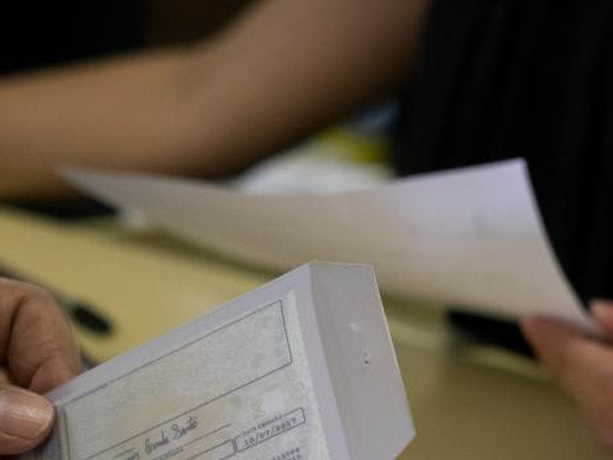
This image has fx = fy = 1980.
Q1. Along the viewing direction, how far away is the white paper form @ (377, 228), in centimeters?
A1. 73.4

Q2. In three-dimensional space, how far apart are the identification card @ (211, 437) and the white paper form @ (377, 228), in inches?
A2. 8.9

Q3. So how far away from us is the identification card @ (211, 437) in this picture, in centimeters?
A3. 52.9

